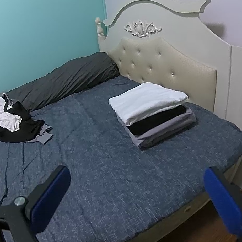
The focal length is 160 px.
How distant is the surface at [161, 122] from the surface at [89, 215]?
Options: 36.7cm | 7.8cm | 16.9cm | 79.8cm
36.7cm
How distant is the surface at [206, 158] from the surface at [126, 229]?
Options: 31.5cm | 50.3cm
31.5cm
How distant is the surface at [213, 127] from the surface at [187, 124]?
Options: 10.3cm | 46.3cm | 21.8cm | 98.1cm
10.3cm
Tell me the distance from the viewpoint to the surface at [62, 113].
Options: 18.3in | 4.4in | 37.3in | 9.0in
37.3in
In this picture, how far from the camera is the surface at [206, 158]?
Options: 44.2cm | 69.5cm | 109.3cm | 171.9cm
44.2cm
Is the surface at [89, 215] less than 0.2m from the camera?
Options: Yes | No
No
